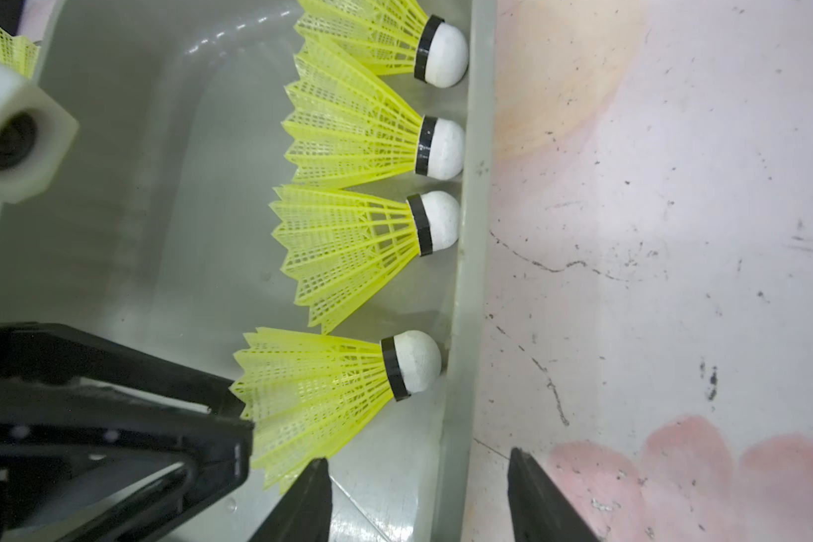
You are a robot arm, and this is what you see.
need to line up on the shallow grey plastic storage box at <141, 255>, how much each way
(Unit: millimeters) Leave out the unit. Positive means right and up.
(-187, 4)
Still short of the shallow grey plastic storage box at <141, 255> after the jaws advance 200 millimetres straight ahead?
nope
How far do I shift left or right to line up with the neon yellow shuttlecock at <317, 385>? (Unit: millimeters) Leave out the unit. Use signs: + is right.
-42
Approach-axis distance from fingertips to the neon yellow shuttlecock at <317, 385>, please. (Unit: millimeters) Leave out the unit.
42
